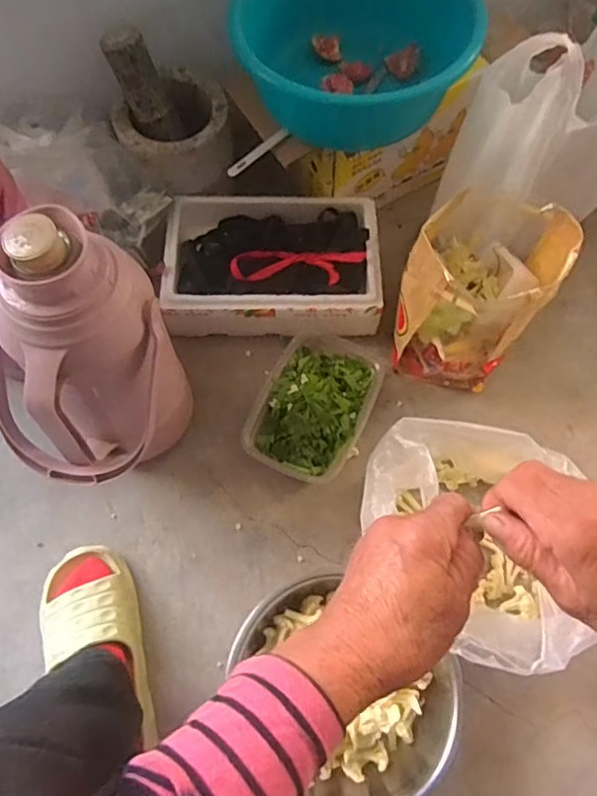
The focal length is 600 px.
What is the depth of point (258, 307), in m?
0.84
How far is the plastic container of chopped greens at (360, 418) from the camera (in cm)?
81.9
